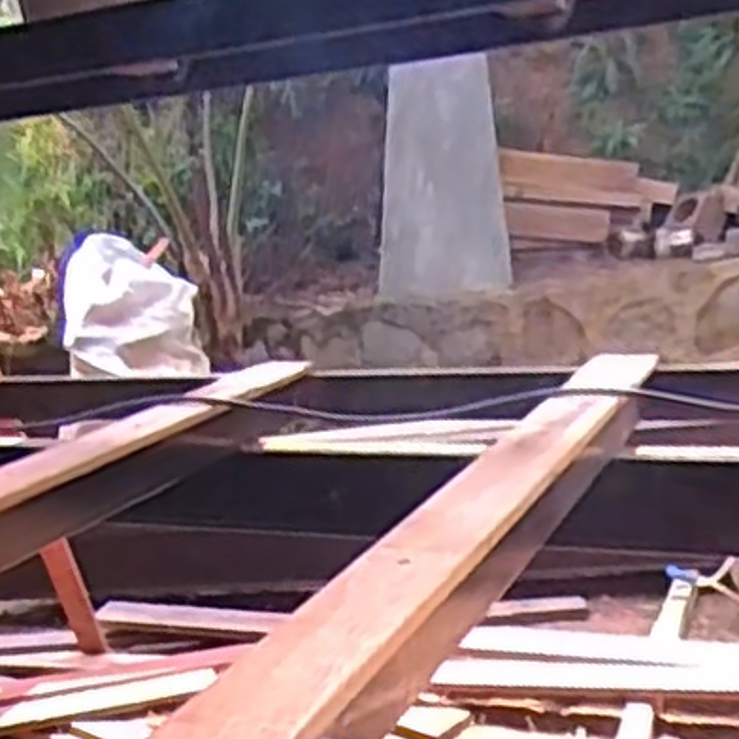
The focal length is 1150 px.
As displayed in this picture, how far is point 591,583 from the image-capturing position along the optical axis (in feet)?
6.822

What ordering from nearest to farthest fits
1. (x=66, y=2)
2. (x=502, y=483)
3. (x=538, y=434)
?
(x=502, y=483)
(x=538, y=434)
(x=66, y=2)

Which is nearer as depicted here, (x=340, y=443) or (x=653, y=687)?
(x=340, y=443)

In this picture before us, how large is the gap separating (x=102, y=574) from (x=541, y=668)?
30.46 inches

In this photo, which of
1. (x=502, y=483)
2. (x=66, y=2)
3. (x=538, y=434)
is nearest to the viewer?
(x=502, y=483)

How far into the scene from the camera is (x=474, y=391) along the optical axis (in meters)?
1.439

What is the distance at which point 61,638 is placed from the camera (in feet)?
6.841

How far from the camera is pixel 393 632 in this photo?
1.799 ft

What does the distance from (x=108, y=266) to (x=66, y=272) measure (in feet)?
0.309

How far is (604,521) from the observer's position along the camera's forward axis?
2.061m

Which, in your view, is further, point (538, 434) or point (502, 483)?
point (538, 434)

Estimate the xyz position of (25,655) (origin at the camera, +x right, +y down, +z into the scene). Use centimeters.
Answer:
(-65.7, 54.3, 209.3)

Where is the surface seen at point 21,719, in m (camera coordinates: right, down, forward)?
(-0.600, 0.602, 1.878)

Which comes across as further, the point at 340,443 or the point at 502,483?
the point at 340,443

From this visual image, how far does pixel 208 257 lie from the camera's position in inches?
109.53

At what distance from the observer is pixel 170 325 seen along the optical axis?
250.8 centimetres

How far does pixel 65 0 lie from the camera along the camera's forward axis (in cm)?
125.9

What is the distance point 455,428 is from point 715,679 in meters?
0.700

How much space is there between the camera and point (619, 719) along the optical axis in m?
1.711

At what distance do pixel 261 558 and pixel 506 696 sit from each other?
1.824ft

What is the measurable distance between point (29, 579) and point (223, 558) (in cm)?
41.1

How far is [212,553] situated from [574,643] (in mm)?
670

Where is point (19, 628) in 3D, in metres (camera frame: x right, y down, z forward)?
(-0.720, 0.531, 2.263)
